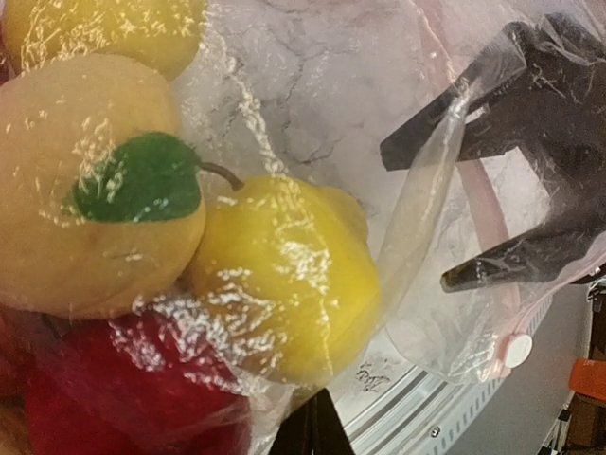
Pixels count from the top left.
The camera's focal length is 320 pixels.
**What is the distance between the camera and point (433, 423)?
A: 13.6 in
B: 8.5 in**
B

**What's the z-distance of point (507, 443) from the camera?
A: 5.7 in
B: 12.3 in**
B

**Point (338, 428) and point (379, 391): which one is nearer to the camera?
A: point (338, 428)
B: point (379, 391)**
A

**how much deeper in the frame is point (513, 400) than point (395, 413)
A: 1.2 in
B: 4.3 in
C: 2.2 in**
B

